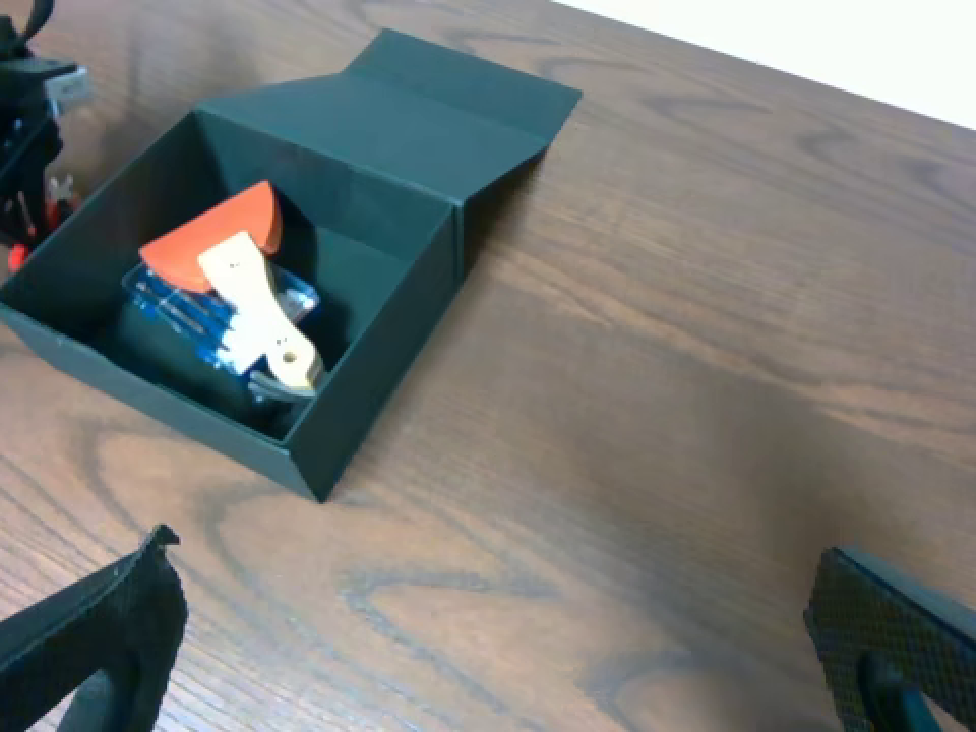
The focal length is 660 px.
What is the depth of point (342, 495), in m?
0.39
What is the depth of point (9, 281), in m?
0.36
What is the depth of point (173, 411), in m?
0.36
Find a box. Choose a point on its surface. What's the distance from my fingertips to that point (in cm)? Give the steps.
Where the fingertips would meet: at (488, 605), depth ≈ 9.5 cm
Box: at (381, 141), depth ≈ 45.8 cm
Ahead = object depth − fingertip depth = 45.8 − 9.5 = 36.3 cm
Right of the fingertips ≈ -7.5 cm
Down from the fingertips ≈ -18.9 cm
Total distance = √(ahead² + right² + down²) = √(36.3² + (-7.5)² + (-18.9)²) = 41.6 cm
